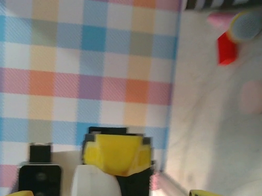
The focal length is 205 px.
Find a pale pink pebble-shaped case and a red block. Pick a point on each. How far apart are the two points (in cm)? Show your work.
Pale pink pebble-shaped case: pixel (255, 98), depth ≈ 35.0 cm
Red block: pixel (226, 50), depth ≈ 43.1 cm
Gap in the image plane ≈ 11.1 cm
Depth gap = 43.1 - 35.0 = 8.1 cm
Straight-line distance = sqrt(gap in the image plane^2 + depth gap^2) = sqrt(11.1^2 + 8.1^2) = 13.7 cm
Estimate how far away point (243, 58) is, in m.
0.410
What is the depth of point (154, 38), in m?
0.760
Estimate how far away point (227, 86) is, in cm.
45.3
